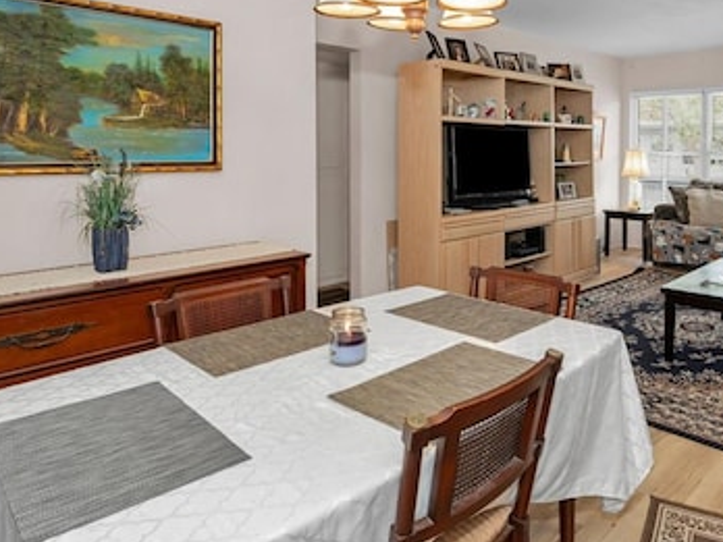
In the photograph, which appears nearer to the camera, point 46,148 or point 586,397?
point 586,397

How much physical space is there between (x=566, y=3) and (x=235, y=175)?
3.30 m

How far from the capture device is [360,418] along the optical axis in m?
1.40

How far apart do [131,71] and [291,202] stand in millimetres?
999

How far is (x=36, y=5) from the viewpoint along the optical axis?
265 centimetres

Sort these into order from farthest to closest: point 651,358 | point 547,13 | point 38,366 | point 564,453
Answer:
point 547,13
point 651,358
point 38,366
point 564,453

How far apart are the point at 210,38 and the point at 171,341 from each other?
1626 mm

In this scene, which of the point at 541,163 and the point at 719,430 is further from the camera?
the point at 541,163

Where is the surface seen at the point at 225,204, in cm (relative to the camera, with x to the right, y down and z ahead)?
(-66, -33, 327)

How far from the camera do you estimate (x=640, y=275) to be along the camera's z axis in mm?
6133

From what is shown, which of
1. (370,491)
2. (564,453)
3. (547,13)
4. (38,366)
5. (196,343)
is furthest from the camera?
(547,13)

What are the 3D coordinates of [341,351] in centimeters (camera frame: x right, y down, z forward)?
(-4, 22, 172)

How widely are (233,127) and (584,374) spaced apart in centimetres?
225

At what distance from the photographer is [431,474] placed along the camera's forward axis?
121 centimetres

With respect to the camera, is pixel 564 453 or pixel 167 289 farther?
pixel 167 289

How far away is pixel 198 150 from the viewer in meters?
3.14

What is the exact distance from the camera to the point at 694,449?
8.58 ft

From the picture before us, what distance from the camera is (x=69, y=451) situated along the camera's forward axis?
1.32 meters

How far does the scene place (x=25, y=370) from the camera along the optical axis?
91.5 inches

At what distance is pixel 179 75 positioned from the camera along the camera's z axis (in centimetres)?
304

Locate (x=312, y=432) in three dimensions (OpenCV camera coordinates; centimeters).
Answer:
(-9, 34, 134)

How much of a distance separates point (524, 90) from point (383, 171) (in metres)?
1.87

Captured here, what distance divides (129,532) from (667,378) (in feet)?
10.4
